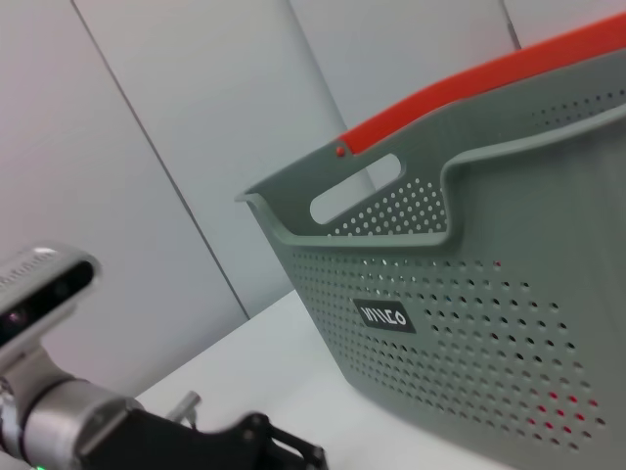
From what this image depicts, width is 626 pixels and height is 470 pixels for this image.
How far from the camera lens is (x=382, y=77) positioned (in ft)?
2.439

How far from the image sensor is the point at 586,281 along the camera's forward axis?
0.236m

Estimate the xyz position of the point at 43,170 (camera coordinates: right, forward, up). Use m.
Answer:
(-0.343, 0.745, 0.082)

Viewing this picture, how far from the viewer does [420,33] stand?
0.644 meters

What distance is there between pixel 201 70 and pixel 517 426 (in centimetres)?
66.1

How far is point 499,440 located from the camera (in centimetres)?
34.2

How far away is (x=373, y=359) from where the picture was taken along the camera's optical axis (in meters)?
0.428

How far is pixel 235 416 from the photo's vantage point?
584 mm

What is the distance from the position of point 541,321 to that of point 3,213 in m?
0.670

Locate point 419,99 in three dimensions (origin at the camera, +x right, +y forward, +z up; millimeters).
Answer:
(98, 584, 135)

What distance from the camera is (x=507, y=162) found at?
22.7cm

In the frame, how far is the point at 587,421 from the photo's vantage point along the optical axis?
0.279m

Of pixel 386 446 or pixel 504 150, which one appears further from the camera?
pixel 386 446

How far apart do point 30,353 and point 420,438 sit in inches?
10.35

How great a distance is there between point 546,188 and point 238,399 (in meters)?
0.467

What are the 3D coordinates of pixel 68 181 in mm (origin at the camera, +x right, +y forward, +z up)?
(-318, 759, 70)

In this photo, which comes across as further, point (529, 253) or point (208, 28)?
point (208, 28)

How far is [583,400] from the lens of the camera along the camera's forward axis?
274 millimetres

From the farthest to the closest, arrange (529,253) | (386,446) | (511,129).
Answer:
(511,129)
(386,446)
(529,253)

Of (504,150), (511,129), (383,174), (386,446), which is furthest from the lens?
(383,174)

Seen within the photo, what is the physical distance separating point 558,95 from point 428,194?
0.154 metres

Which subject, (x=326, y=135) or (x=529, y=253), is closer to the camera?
(x=529, y=253)

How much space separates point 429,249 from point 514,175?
7.2 cm
